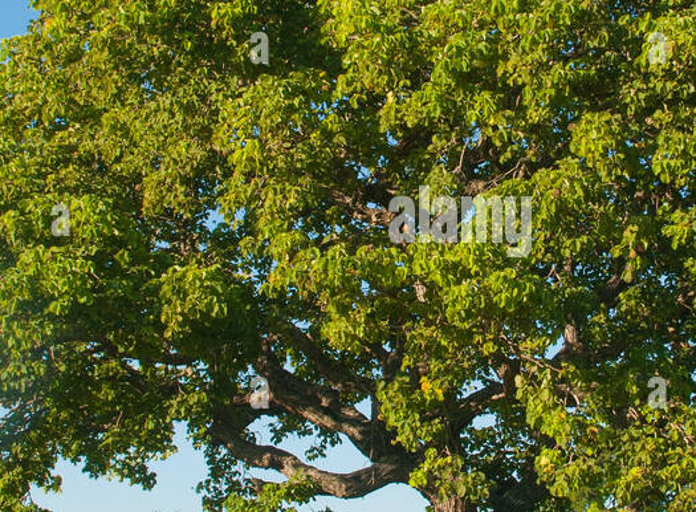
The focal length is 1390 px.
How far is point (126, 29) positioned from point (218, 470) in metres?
7.94

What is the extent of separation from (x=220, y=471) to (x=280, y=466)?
241 centimetres

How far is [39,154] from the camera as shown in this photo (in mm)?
21832

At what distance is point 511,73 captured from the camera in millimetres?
18390

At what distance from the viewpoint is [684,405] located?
58.1ft

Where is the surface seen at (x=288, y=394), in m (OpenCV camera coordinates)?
(-0.96, 2.24, 22.61)

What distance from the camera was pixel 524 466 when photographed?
22.2m

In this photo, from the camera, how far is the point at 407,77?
19.5 metres

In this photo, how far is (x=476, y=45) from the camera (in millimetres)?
18372

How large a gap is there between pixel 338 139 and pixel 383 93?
36.9 inches

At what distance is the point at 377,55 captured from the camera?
1909 cm

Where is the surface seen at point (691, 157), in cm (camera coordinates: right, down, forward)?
(443, -128, 1768)

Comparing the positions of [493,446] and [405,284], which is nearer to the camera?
[405,284]

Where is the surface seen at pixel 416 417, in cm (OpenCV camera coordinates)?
(96, 223, 1916)

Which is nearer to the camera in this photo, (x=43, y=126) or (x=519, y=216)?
(x=519, y=216)

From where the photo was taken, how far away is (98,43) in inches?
843

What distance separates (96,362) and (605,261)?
7.66 metres

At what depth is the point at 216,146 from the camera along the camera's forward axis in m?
20.5

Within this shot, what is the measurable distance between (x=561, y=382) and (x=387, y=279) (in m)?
2.82

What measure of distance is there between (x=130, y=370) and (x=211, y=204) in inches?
110

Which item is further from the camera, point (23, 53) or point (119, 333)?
point (23, 53)
